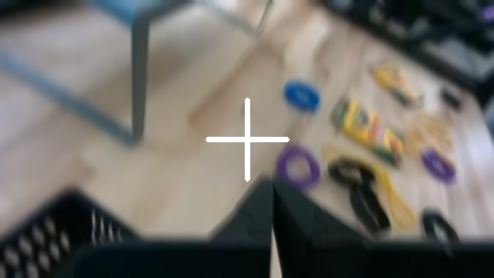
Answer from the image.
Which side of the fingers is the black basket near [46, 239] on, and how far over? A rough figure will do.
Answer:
14 cm left, roughly.
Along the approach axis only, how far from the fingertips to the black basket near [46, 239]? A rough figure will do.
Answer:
3 cm.
